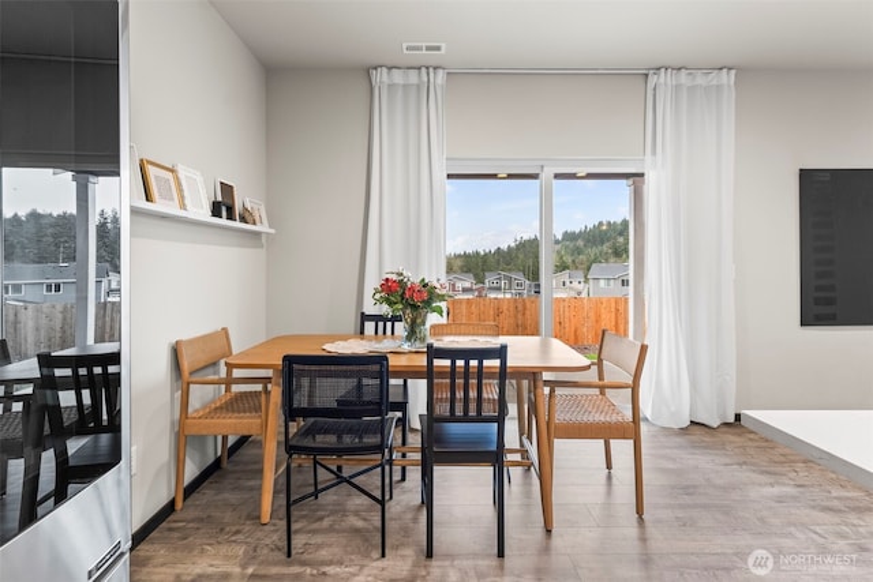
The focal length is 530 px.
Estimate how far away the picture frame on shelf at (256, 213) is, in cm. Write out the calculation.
Endpoints: (245, 198), (268, 227)
True span ≈ 26.8 cm
Span in pixels = √((268 - 245)² + (227 - 198)²) = 37 px
Distance = focal length × true span / span in pixels = 530 × 26.8 / 37 = 383.9 cm
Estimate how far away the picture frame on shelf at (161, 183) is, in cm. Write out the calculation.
Endpoints: (140, 158), (183, 207)
True span ≈ 30.2 cm
Span in pixels = √((183 - 140)² + (207 - 158)²) = 65 px
Distance = focal length × true span / span in pixels = 530 × 30.2 / 65 = 246.2 cm
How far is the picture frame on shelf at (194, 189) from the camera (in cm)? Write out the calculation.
Endpoints: (187, 166), (198, 213)
True span ≈ 25.5 cm
Span in pixels = √((198 - 187)² + (213 - 166)²) = 48 px
Distance = focal length × true span / span in pixels = 530 × 25.5 / 48 = 281.6 cm
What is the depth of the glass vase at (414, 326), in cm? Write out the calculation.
Endpoints: (414, 309), (414, 348)
True span ≈ 21.4 cm
Span in pixels = 348 - 309 = 39 px
Distance = focal length × true span / span in pixels = 530 × 21.4 / 39 = 290.8 cm
